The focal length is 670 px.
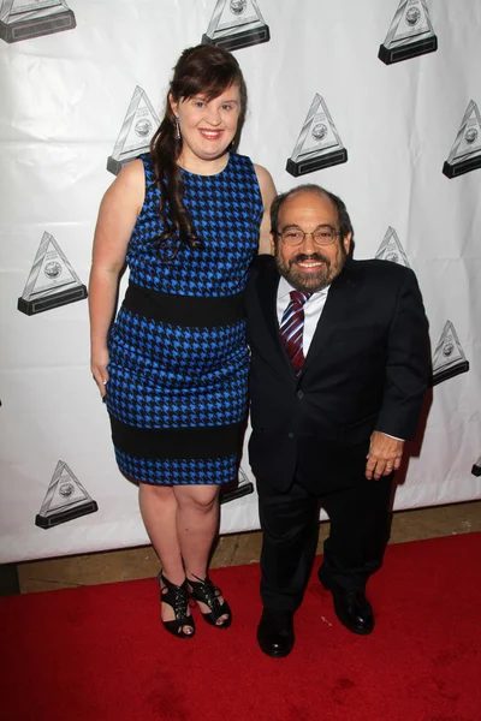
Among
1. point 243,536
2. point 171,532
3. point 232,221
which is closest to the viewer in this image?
point 232,221

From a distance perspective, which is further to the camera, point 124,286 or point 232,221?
point 124,286

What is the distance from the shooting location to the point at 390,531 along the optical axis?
2807 mm

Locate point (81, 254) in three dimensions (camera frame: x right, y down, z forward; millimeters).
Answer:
(-538, -359, 2248)

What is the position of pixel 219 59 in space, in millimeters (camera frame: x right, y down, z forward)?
(-56, -798, 1765)

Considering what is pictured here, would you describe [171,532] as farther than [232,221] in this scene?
Yes

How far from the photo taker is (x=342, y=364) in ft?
6.04

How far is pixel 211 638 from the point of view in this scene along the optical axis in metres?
2.18

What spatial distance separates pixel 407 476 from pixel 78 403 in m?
1.38

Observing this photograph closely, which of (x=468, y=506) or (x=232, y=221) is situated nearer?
(x=232, y=221)

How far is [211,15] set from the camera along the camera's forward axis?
212 cm

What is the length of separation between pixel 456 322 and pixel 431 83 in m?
0.89

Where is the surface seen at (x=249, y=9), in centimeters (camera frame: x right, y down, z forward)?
(3, -113, 214)

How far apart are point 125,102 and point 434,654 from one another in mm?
2002

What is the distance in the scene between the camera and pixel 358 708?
74.5 inches

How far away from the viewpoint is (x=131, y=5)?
2074mm

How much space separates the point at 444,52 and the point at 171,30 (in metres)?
0.94

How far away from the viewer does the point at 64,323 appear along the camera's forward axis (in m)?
2.32

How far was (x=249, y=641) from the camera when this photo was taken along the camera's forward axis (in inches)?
85.2

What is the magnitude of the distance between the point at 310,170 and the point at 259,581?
4.94 ft

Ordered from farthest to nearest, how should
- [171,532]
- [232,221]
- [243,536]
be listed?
[243,536]
[171,532]
[232,221]

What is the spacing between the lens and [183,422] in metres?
1.97

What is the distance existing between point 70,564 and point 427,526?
1.50 metres
